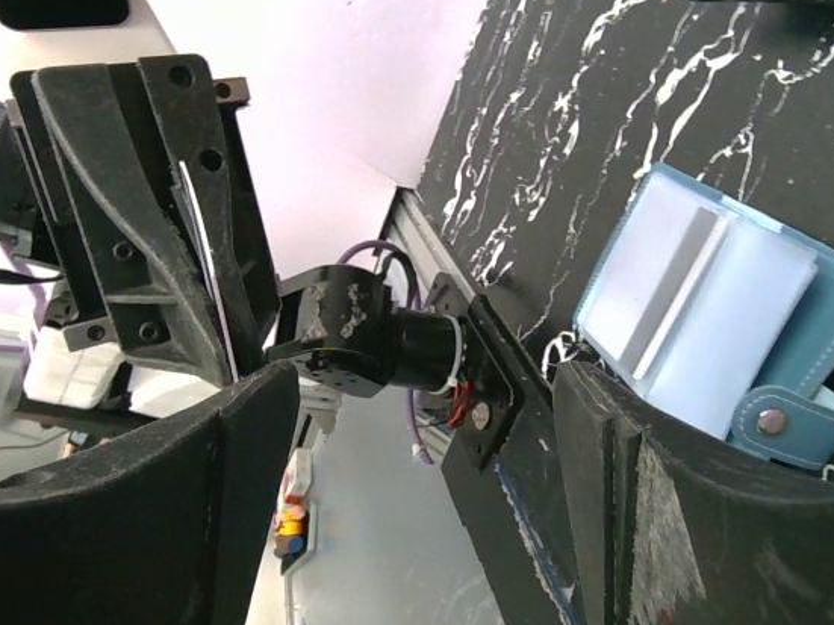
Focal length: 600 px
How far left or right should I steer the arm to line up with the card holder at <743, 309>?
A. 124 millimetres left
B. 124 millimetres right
B.
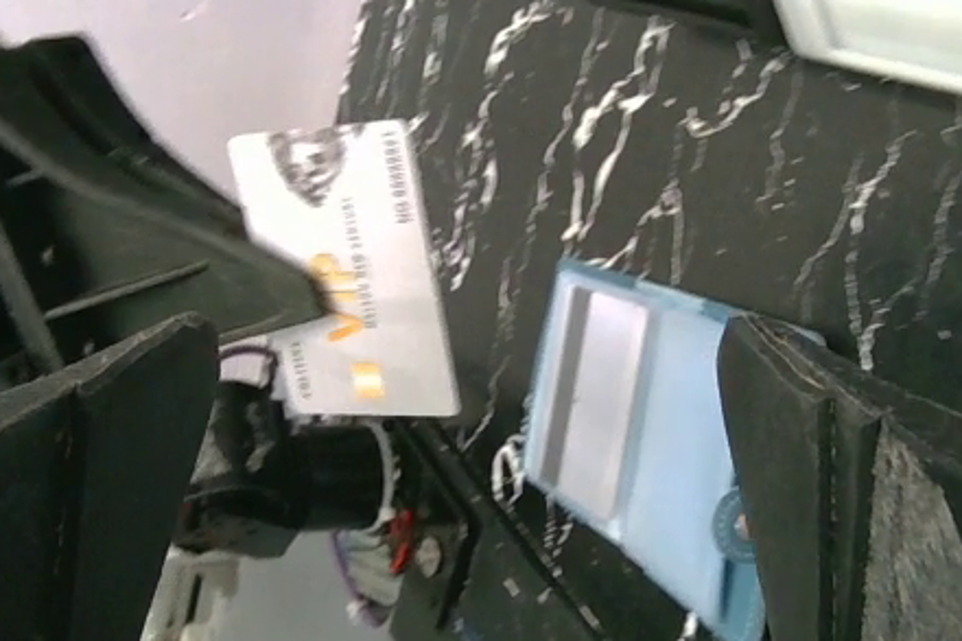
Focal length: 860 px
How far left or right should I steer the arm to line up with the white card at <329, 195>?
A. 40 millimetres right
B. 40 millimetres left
B.
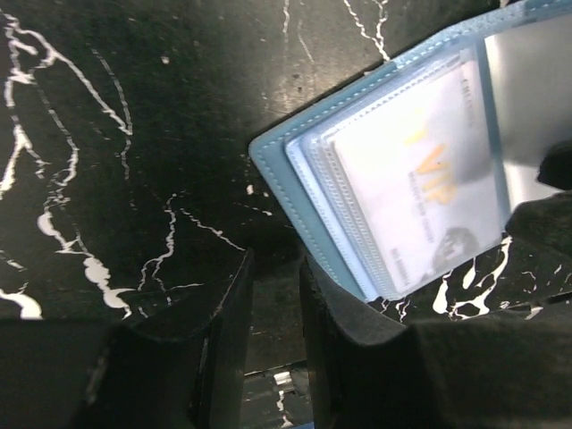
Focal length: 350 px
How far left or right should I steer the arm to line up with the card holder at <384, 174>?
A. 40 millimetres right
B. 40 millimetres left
A.
